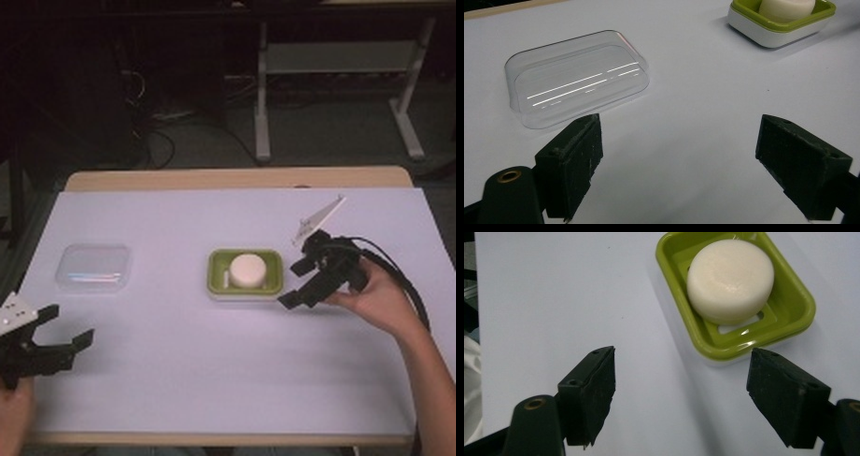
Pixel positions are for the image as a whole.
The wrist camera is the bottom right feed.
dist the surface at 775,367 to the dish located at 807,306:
3.9 inches.
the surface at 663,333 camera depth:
7.6 inches.
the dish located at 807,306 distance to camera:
5.7 inches.
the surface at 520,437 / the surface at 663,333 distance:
5.9 inches.
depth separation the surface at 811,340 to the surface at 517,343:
1.8 inches.
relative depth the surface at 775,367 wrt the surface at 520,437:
1.1 inches.
